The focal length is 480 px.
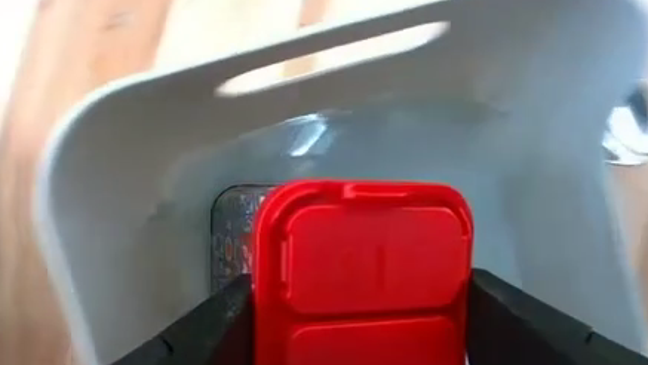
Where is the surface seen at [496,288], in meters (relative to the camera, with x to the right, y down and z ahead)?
(0.033, 0.021, 0.093)

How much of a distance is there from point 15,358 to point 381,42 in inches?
6.92

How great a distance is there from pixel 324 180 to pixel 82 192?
0.055 metres

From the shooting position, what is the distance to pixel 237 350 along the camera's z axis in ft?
0.275

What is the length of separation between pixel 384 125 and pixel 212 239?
3.03 inches

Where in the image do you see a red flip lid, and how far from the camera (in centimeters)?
(362, 324), 9.1 centimeters

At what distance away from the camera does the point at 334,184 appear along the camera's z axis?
3.68 inches

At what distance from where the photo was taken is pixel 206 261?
17.5 centimetres

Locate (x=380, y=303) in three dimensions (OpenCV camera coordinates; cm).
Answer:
(1.1, 2.3, 9.2)

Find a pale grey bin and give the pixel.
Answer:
[116,159]

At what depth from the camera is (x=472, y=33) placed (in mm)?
130

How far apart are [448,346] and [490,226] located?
0.102 m

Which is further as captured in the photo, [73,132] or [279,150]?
[279,150]

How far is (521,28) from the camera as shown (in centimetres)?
12.9

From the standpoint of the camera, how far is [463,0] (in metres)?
0.107

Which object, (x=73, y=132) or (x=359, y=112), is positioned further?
(x=359, y=112)

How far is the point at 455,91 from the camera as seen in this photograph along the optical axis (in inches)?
7.10

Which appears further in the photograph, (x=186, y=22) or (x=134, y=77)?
(x=186, y=22)

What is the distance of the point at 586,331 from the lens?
75 millimetres
